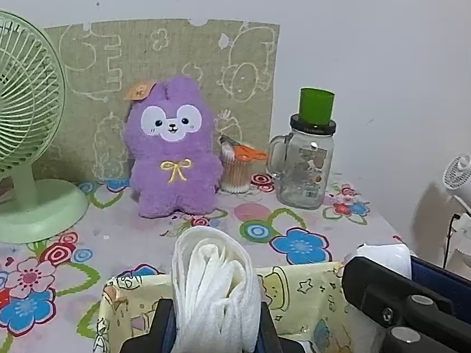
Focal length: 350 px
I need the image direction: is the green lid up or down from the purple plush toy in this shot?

Up.

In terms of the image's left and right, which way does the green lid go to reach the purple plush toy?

Left.

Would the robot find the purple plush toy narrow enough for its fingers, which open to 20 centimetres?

Yes.

